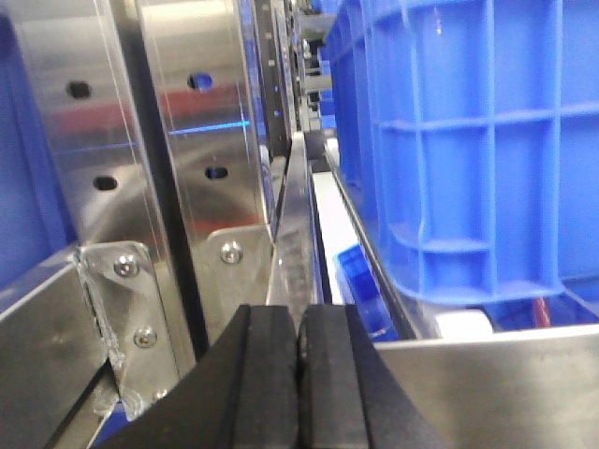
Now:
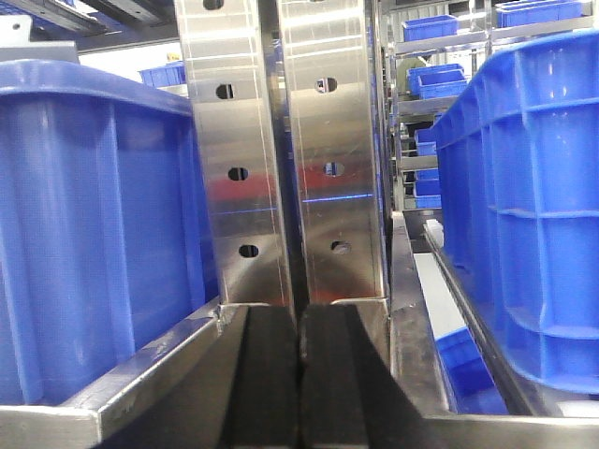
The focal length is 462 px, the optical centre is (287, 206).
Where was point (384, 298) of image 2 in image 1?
[267, 225]
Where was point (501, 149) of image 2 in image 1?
[381, 53]
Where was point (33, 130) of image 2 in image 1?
out of view
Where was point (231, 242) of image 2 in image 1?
[83, 175]
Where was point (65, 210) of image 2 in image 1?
out of view
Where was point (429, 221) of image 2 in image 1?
[329, 140]
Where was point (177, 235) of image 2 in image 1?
[19, 169]
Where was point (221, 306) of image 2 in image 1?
[81, 248]
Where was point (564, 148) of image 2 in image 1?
[445, 48]
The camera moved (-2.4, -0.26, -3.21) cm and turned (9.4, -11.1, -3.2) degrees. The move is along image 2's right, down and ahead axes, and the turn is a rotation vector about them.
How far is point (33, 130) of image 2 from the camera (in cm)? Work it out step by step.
Match in image 1: out of view, so can't triangulate
Estimated depth ≈ 21.7 cm
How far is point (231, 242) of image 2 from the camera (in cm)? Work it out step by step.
Match in image 1: (83, 175)
Lens distortion: small
With the camera's turn undone = (83, 175) rotated by (-9.4, 11.1, 3.2) degrees = (183, 242)
Parallax in x = 183 − 231 = -48 px
Pixels from centre = 183 − 287 = -104 px
Depth = (focal length × move right − pixels from centre × move ahead) / parallax = (462 × (-2.4) − (-104) × (-3.21)) / (-48) = (-1108.8 − 333.84) / (-48) = -1442.64 / (-48) = 30.1 cm
